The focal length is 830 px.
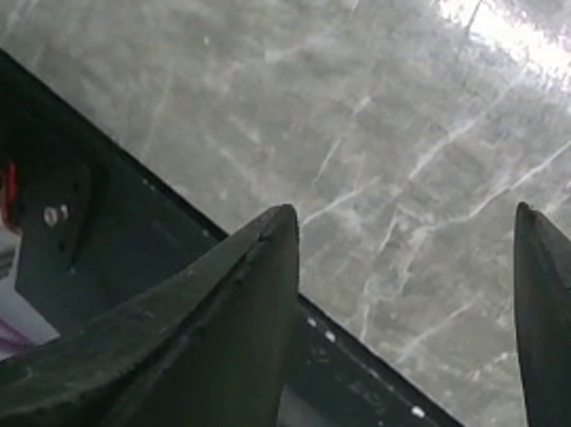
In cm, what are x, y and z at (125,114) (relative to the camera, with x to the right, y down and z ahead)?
(-8.1, -5.2, 44.6)

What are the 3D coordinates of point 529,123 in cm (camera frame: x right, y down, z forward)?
(8.9, -3.3, 29.1)

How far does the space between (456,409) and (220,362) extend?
262 millimetres

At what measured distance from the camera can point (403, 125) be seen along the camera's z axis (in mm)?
330

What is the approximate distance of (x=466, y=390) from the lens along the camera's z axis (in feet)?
1.11

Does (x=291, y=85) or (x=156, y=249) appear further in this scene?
(x=156, y=249)

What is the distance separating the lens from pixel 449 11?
11.93 inches

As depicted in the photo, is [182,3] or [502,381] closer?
[502,381]

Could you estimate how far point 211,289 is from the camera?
0.11m

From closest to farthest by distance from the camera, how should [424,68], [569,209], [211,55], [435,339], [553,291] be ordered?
[553,291]
[569,209]
[424,68]
[435,339]
[211,55]

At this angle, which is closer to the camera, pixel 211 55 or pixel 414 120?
pixel 414 120

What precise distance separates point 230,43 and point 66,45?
0.409ft

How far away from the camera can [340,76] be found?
1.135 feet

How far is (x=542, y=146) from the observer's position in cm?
29.0

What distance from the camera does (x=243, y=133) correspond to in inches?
15.44

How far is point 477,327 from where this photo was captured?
328 millimetres

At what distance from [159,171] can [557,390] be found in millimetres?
360

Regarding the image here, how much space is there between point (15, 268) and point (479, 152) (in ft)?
1.09

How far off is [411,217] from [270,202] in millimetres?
78

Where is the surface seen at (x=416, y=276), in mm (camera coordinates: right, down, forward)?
(54, 26, 344)

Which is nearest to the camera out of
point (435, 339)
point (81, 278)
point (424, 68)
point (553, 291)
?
point (553, 291)

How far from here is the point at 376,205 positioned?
349 mm

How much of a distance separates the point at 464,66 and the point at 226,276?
0.710 ft
